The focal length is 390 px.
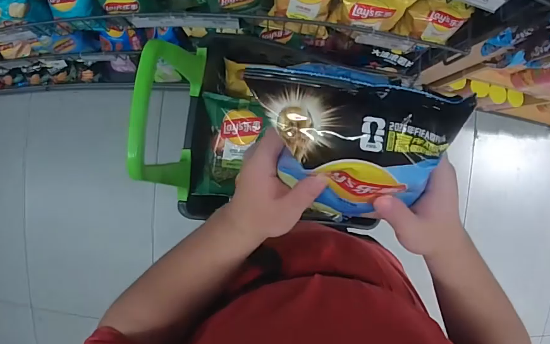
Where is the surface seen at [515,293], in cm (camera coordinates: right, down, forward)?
(105.0, 50.0, 139.8)

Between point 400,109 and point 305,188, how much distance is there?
114mm

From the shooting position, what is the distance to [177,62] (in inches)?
25.68

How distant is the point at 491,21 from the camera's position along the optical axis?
586 millimetres

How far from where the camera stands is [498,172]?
54.14 inches

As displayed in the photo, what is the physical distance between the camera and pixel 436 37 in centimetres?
64.2

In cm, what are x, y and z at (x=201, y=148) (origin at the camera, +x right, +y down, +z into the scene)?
(-14.6, -4.7, 76.3)

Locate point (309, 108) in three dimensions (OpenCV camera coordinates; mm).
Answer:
(23, -43, 261)

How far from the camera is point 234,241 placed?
37.6cm

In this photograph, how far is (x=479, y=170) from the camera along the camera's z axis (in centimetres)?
138.4

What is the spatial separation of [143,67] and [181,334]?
1.254 feet

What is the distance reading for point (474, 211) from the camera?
1391 millimetres

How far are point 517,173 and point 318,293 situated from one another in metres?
1.418

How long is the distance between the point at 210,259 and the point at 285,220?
8.6 centimetres

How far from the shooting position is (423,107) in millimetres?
251

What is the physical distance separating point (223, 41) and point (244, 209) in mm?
551

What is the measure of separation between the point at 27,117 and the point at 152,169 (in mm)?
1131

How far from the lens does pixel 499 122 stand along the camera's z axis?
1374 millimetres
